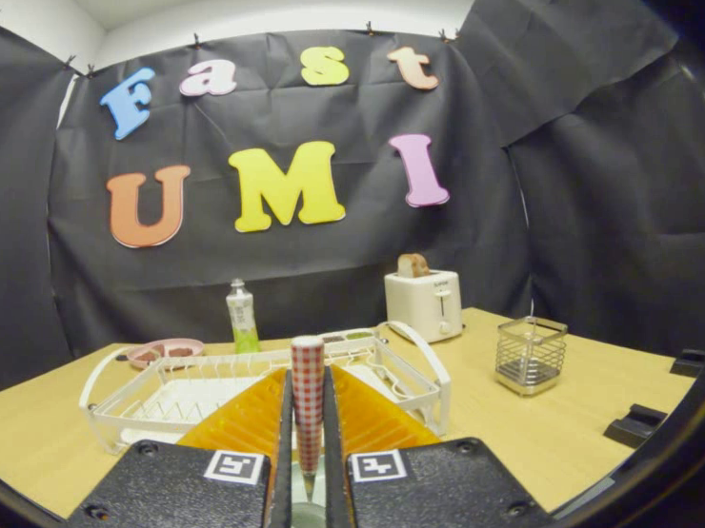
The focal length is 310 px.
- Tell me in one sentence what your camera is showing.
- A gripper holds a checked, pointed object upright over a light wooden table with a white rack, a toaster, a bottle, a pink plate and a metal wire basket, in front of black cloth with colourful letters.
- distance from camera to the pink plate at (166,349)? In millimetres, please. A rough figure will do.
- 664 mm
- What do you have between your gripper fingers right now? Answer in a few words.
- A red-and-white checked, pen-like object
- How far does the camera sit from the toaster at (424,303)? In millimetres, please. A rough figure will do.
- 642 mm
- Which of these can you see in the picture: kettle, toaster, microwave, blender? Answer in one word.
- Toaster
- Along the viewing direction, how far away is the bottle at (241,315)? In millimetres, please. A rough figure will do.
- 639 mm
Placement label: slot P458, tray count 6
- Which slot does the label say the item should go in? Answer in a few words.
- Slot P458
